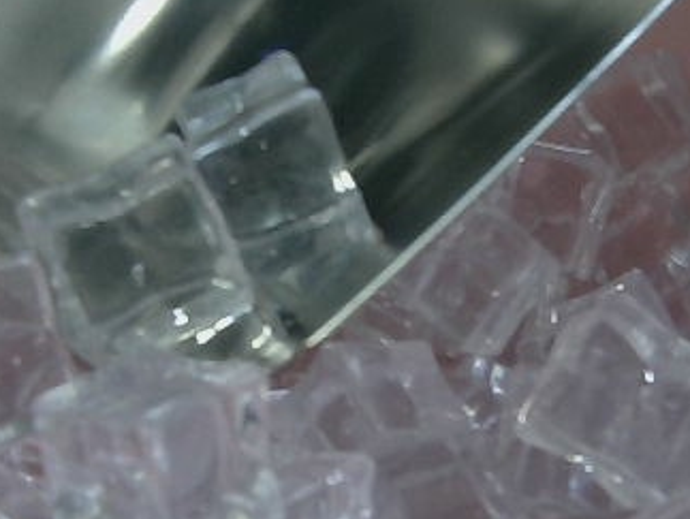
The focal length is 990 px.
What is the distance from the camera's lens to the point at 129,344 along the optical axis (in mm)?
153

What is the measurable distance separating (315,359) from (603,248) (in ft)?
0.228

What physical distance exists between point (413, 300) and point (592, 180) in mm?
51

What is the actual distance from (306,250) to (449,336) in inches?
1.68

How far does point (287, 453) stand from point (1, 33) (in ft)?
0.279

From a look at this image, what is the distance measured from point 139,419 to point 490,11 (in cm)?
8.3

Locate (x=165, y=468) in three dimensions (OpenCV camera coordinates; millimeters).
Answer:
(-25, 30, 143)

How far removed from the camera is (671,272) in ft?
0.636

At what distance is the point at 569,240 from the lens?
20.3cm

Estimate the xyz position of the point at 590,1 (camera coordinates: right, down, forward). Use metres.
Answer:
(0.038, -0.040, 0.154)

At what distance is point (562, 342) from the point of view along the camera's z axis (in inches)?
6.63

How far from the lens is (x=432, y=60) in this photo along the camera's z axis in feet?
0.520

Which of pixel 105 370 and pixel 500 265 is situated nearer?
pixel 105 370

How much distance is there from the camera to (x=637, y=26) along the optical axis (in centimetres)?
15.0

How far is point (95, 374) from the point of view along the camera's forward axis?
0.151 meters

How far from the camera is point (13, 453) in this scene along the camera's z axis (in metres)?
0.149

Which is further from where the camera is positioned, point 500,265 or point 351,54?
point 500,265

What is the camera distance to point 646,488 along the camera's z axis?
14.5 cm

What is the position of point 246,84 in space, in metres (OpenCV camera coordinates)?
(-0.015, -0.027, 0.156)

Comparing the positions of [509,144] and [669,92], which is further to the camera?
[669,92]
